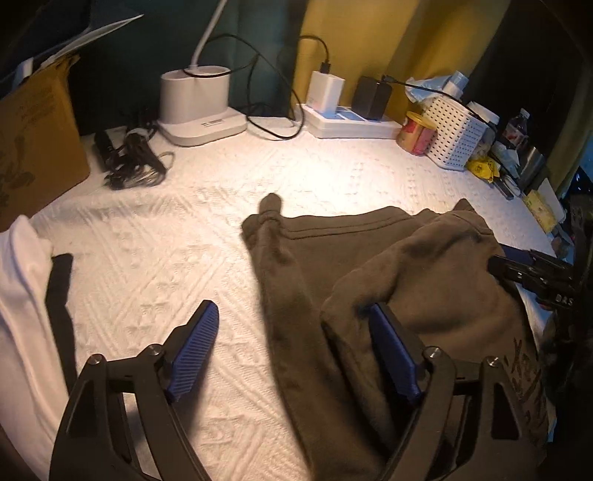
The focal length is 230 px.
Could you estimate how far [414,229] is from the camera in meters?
0.173

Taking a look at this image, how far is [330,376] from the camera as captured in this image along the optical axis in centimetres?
9.6

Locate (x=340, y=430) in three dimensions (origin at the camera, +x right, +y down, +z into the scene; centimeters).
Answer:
(2.2, 8.8, 8.1)

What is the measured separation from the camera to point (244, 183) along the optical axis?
18.7cm

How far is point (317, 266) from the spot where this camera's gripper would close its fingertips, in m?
0.030

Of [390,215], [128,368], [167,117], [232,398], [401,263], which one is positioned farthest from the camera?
[167,117]

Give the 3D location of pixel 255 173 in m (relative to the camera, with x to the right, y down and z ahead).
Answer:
(-0.036, -0.066, 0.200)

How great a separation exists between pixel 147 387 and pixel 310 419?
7.3 cm

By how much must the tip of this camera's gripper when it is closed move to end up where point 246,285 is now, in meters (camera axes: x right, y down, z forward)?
(-0.028, -0.011, 0.001)

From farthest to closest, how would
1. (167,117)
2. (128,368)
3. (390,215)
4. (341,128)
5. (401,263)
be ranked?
(341,128), (167,117), (390,215), (401,263), (128,368)

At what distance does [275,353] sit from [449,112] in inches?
16.00

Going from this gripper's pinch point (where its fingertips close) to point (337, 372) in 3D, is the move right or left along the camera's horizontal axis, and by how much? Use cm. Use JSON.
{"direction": "right", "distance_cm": 2.1}

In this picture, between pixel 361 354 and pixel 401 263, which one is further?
pixel 401 263

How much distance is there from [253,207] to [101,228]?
0.124 m

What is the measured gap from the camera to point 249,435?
81 millimetres

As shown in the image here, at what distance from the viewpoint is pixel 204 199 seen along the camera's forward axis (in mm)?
165

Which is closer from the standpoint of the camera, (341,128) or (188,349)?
(188,349)

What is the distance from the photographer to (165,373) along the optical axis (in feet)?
0.198

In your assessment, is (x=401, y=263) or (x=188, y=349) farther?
(x=401, y=263)

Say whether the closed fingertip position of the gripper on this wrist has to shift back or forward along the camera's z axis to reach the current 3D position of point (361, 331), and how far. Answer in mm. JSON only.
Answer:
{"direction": "back", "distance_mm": 21}

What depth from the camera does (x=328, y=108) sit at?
0.879 ft

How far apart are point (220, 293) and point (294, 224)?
0.237 feet

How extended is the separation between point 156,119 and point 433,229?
0.331 m

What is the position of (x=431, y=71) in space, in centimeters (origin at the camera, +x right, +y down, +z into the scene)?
(24.2, -30.7, 25.8)

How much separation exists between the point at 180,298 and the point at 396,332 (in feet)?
0.371

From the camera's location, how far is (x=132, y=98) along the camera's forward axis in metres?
0.191

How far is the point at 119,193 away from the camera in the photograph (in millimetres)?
138
